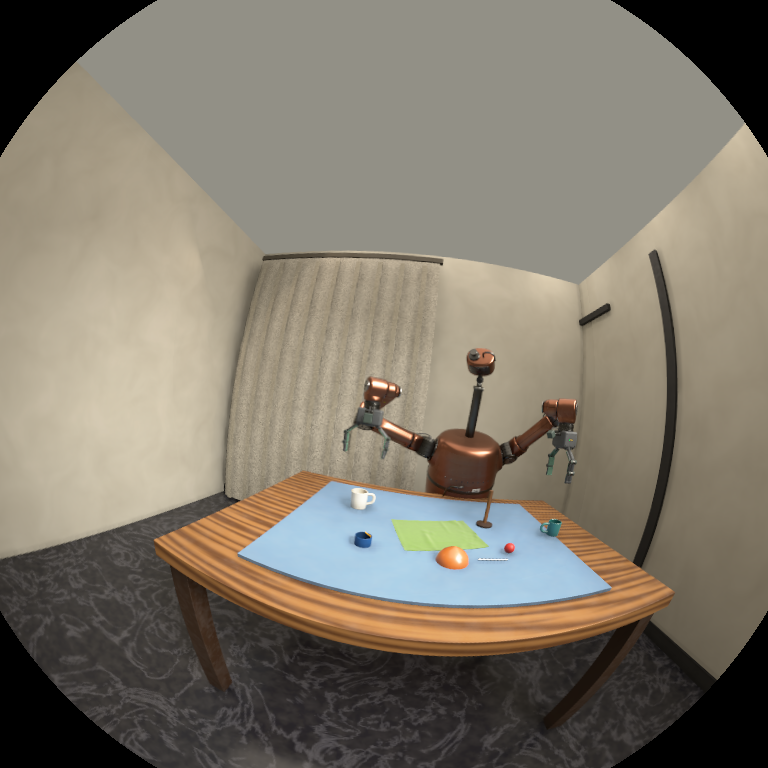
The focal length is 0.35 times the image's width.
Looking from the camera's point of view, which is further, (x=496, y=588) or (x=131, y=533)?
(x=131, y=533)

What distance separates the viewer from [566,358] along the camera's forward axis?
7.090 ft

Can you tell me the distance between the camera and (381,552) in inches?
26.47

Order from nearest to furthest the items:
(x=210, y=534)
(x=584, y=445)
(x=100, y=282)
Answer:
(x=210, y=534) → (x=100, y=282) → (x=584, y=445)

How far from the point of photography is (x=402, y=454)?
2056mm

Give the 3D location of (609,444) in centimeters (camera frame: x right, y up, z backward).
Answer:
(179.5, -48.2, -157.3)

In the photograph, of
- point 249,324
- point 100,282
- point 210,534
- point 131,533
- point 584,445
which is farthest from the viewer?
point 249,324

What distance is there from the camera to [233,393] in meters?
2.318

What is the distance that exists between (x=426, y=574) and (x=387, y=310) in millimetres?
1990

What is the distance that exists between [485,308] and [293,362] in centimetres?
180.9

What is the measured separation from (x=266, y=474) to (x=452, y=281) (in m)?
2.492

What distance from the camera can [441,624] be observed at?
38.6cm

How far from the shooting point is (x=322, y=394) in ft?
7.249

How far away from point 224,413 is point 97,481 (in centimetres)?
152.4

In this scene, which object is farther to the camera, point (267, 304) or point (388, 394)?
point (267, 304)

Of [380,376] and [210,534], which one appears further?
[380,376]

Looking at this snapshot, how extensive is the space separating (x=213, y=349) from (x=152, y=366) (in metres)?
0.720

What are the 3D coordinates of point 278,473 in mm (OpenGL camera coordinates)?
(-943, -800, -2188)

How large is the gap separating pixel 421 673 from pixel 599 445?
2082mm

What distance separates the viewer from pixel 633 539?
1.007 meters

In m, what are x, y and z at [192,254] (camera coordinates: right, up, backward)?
(-1.559, 1.054, -1.621)

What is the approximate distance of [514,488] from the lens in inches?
83.01

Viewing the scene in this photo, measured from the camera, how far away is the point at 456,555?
0.622 m
